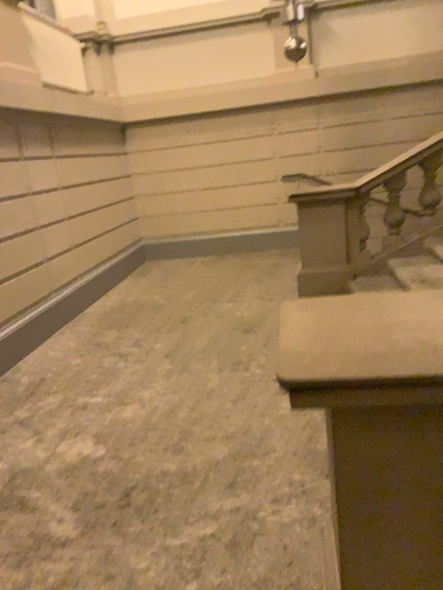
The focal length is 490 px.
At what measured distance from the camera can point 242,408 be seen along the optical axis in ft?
8.81

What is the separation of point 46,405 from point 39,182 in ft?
7.35

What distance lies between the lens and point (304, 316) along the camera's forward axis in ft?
3.76

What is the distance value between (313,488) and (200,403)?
0.98 meters

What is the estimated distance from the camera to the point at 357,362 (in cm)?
90

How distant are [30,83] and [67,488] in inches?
140

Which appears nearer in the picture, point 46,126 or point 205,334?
point 205,334

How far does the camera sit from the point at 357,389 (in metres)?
0.96

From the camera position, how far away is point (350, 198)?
4293 mm

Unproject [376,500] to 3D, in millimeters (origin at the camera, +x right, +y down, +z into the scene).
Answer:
(333, 453, 1049)

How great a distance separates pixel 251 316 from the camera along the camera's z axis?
410 cm

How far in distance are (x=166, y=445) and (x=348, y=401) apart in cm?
162

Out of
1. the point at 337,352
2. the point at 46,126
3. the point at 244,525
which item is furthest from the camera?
the point at 46,126

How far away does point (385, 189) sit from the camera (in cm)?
423

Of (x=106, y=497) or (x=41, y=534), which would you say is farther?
(x=106, y=497)

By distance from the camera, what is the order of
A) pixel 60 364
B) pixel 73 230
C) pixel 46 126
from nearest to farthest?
pixel 60 364
pixel 46 126
pixel 73 230

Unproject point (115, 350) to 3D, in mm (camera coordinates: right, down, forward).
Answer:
(-800, 471, 3738)

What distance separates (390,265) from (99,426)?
2862 millimetres

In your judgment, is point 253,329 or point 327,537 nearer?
point 327,537

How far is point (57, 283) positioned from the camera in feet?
15.1

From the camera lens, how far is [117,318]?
447cm

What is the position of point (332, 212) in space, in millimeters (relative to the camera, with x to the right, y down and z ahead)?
(978, -670, 4293)

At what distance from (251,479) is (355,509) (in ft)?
3.61
